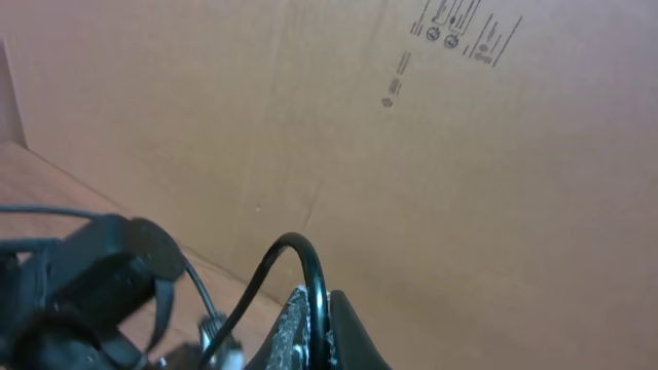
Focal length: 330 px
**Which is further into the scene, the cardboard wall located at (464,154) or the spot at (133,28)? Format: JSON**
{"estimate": "spot at (133,28)"}

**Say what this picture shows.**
A large tan cardboard-like surface fills most of the view, with dark gripper parts and a curved black cable at the bottom.

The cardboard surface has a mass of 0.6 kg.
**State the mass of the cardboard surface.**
0.6 kg

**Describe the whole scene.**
A plain tan surface that looks like cardboard takes up most of the view, with some dark printed text and symbols near the top. At the lower left is a blurry black cylindrical device with cables, and a black cable arches up in front of dark and shiny parts at the bottom centre.

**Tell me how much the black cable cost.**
The photo can't show its price.

